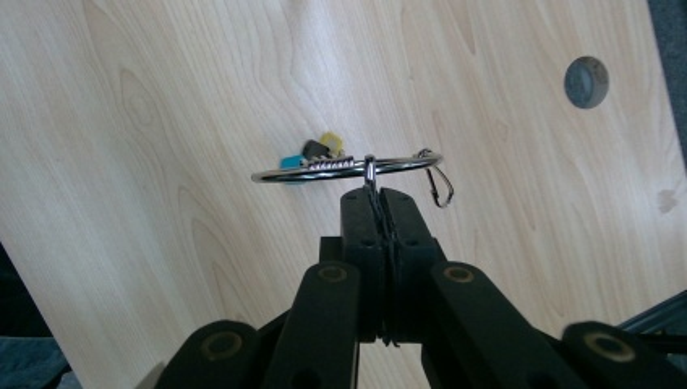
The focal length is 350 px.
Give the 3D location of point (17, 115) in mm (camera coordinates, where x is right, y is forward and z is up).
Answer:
(-237, 254, 57)

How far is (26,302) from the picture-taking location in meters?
0.286

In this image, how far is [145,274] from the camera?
278mm

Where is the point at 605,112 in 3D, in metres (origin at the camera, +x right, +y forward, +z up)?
(0.258, 0.344, 0.080)

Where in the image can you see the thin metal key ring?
[349, 167]

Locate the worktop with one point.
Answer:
(164, 122)

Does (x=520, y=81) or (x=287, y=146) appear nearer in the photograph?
(x=287, y=146)

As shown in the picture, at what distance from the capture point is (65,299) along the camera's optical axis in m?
0.269

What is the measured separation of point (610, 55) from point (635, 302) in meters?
0.259

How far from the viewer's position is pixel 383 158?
1.002 feet

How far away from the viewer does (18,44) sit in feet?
0.823

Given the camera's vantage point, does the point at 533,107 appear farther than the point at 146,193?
Yes

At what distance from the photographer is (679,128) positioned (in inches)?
15.74

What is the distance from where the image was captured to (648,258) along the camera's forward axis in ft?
1.224

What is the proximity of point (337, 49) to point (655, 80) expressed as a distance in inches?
12.69

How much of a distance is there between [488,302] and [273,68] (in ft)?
0.866

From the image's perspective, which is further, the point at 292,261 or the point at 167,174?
the point at 292,261

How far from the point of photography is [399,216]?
0.091m

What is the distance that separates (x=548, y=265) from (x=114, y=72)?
419 millimetres
